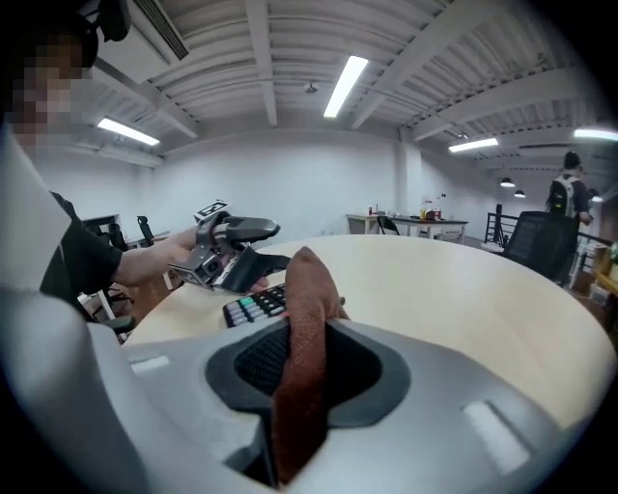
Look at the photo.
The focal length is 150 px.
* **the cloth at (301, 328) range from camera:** 87 mm
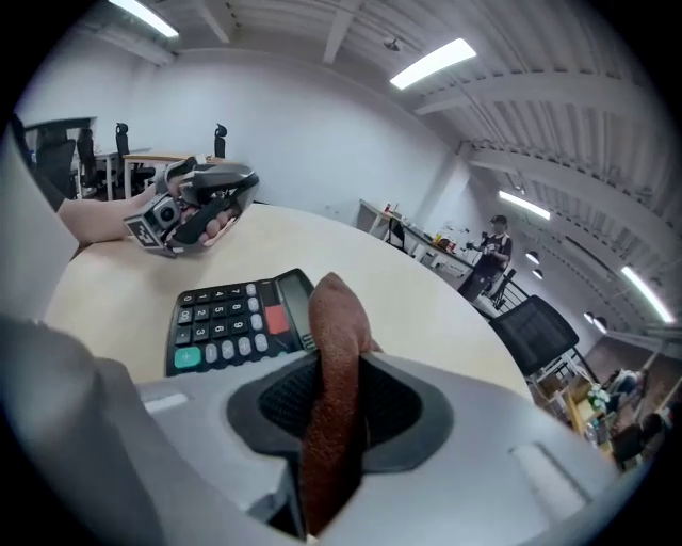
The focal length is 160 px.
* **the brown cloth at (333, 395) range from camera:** 83 mm
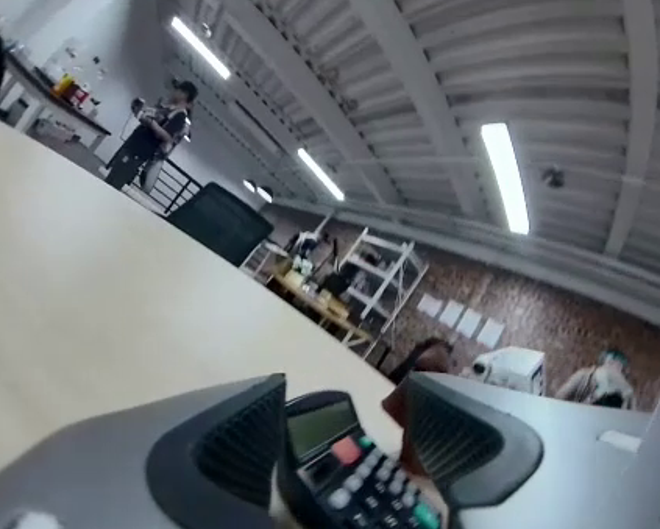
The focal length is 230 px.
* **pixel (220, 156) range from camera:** 4744 mm
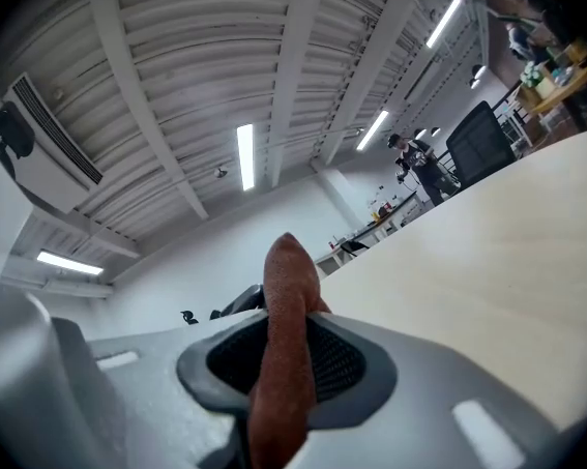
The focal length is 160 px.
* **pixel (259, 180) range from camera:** 3705 mm
